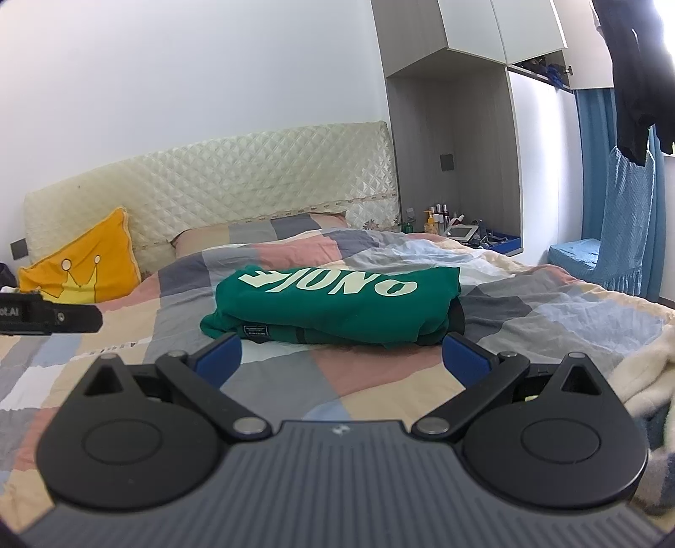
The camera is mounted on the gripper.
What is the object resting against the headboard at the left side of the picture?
It is a yellow-orange pillow decorated with a crown.

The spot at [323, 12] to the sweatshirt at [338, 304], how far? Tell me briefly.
Straight line: 153 centimeters.

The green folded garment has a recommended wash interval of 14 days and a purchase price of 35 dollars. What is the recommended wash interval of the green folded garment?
14 days

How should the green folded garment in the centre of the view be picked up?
Grasp gently, supporting the folds.

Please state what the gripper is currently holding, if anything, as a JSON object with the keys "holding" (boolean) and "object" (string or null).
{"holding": false, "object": null}

